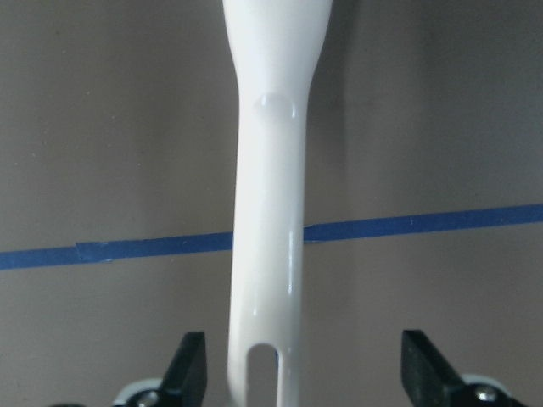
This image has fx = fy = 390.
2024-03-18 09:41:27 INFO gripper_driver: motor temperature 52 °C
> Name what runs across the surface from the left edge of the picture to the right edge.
It is a strip of tape.
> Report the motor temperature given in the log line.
The motor temperature is 52 °C.
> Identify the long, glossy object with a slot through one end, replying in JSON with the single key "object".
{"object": "handle"}
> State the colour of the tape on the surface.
Dark blue.
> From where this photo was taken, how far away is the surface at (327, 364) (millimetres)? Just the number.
223
